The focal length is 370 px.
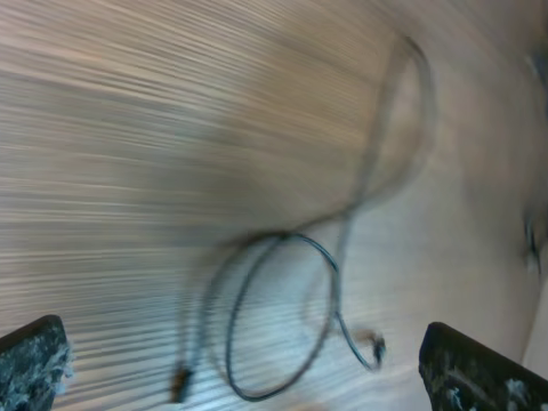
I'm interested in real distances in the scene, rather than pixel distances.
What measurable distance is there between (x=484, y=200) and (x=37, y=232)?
0.496 meters

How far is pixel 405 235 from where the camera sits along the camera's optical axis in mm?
379

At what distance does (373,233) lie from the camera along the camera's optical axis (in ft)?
1.125

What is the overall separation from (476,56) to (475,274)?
11.13 inches

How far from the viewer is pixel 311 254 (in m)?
0.293

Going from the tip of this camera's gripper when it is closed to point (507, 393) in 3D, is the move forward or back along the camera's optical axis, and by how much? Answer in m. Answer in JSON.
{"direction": "back", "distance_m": 0.027}

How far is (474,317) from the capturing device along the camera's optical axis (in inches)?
21.60

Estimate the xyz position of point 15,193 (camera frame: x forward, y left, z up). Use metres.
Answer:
(0.156, 0.115, 0.005)

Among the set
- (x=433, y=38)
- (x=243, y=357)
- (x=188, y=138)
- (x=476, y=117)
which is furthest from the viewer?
(x=476, y=117)

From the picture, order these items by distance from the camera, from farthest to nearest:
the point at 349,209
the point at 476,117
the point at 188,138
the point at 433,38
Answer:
1. the point at 476,117
2. the point at 433,38
3. the point at 349,209
4. the point at 188,138

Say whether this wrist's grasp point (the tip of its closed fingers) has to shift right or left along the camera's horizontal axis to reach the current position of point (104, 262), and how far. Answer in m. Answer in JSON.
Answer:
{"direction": "left", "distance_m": 0.081}

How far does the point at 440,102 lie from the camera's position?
1.218 ft

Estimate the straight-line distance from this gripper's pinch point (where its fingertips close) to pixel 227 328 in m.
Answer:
0.167

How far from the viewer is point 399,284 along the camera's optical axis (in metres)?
0.391

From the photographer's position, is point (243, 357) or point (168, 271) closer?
point (168, 271)

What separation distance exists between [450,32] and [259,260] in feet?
0.936

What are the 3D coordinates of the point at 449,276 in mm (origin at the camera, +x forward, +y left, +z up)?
(464, -212, -87)

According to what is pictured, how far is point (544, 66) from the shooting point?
1.721 ft

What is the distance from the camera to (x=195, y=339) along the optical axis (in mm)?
237

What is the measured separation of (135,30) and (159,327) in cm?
16.4

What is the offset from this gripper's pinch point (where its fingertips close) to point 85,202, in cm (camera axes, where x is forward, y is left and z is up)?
(8.2, 8.6, 3.5)

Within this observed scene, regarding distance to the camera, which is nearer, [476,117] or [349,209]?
[349,209]

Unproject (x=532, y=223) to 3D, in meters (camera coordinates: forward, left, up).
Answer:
(0.629, -0.420, -0.029)

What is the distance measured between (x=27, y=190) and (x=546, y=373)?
3.015ft

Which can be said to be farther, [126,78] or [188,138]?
[188,138]

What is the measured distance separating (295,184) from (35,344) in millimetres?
206

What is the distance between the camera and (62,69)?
0.523 feet
